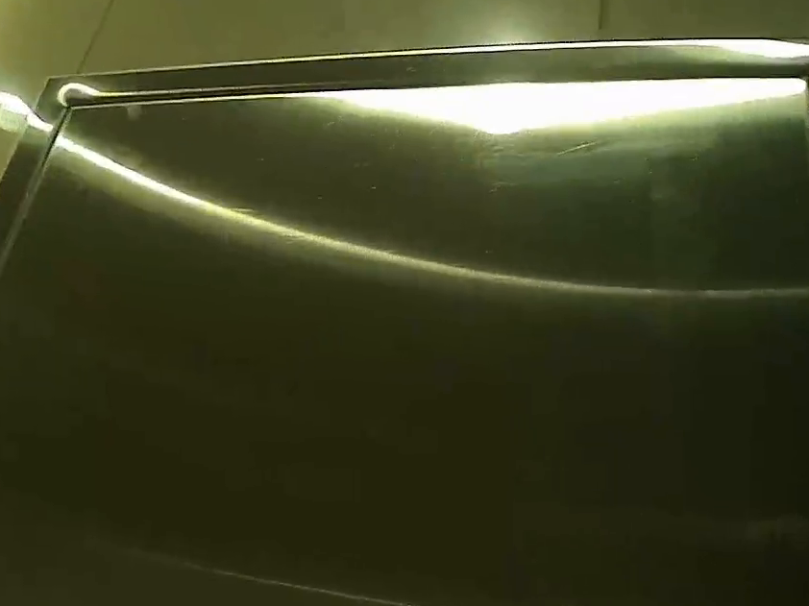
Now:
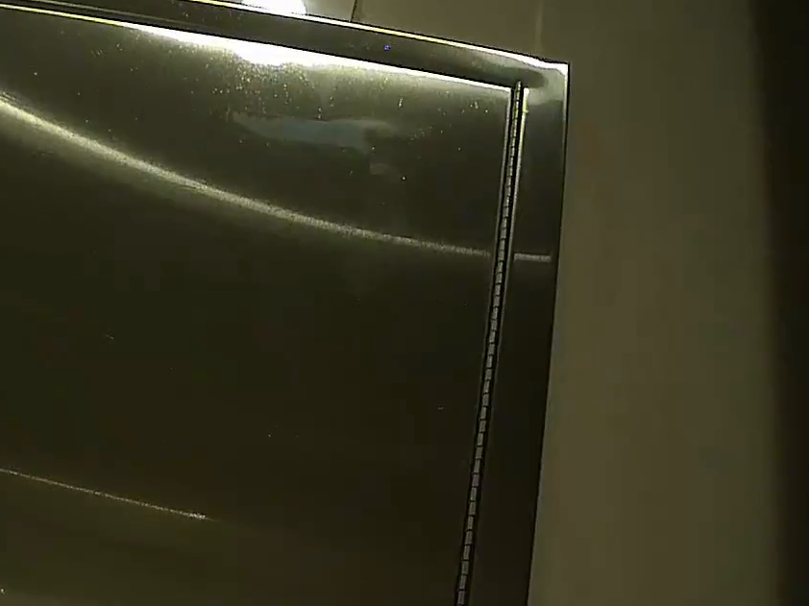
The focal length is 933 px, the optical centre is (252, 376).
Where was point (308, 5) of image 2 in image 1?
[550, 33]
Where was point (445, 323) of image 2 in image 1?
[780, 362]
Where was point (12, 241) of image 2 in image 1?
[257, 338]
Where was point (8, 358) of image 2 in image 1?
[265, 466]
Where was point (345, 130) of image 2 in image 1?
[617, 157]
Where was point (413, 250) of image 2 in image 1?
[724, 281]
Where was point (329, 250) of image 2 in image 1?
[620, 296]
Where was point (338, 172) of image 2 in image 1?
[616, 206]
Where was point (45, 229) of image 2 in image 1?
[291, 320]
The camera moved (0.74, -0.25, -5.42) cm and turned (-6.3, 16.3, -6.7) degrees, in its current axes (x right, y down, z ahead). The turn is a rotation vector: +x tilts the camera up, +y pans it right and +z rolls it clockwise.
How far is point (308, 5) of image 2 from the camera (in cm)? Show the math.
Match in image 1: (550, 33)
Lens distortion: too large to triangulate
Depth by eye ≈ 51.8 cm
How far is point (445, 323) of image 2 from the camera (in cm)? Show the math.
Match in image 1: (780, 362)
Lens distortion: too large to triangulate
Depth by eye ≈ 42.9 cm
